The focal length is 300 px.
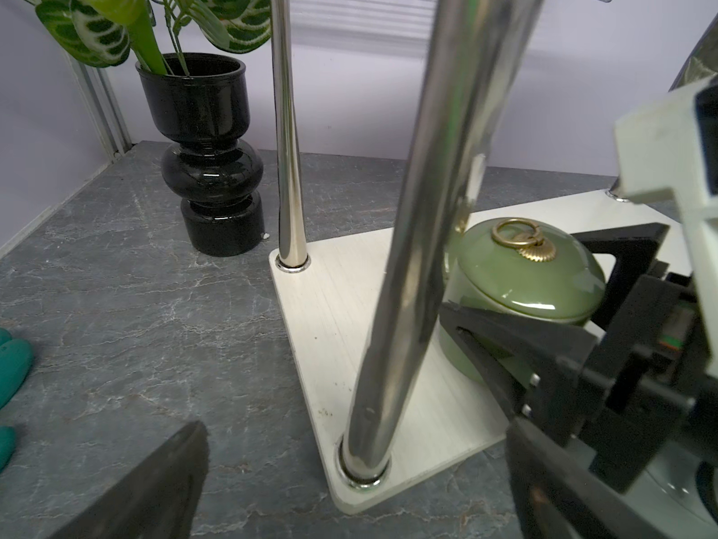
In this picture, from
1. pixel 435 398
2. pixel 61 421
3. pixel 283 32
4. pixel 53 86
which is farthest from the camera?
pixel 53 86

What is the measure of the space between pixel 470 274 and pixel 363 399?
8.9cm

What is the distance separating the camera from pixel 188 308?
0.984ft

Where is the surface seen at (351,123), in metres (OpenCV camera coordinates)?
(-0.015, -0.265, 0.587)

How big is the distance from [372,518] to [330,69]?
1.917 feet

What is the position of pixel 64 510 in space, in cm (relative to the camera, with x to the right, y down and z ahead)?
(-18.3, 14.0, 18.4)

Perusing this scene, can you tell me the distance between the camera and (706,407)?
0.350 feet

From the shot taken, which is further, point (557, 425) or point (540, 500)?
point (557, 425)

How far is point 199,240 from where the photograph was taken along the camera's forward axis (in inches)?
13.62

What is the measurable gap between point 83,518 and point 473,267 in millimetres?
166

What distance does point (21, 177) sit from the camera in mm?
400

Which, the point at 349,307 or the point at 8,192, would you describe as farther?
the point at 8,192

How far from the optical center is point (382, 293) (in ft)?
0.28

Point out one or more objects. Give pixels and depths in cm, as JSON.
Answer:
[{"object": "glossy olive green canister", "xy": [522, 284], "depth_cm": 15.3}, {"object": "table", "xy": [123, 304], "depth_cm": 29.4}, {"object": "pot", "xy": [213, 153], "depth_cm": 29.4}]

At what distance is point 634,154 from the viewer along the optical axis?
0.10 metres

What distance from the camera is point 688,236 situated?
3.79 inches

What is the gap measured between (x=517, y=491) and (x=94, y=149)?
716 millimetres

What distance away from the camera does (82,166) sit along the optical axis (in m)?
0.49
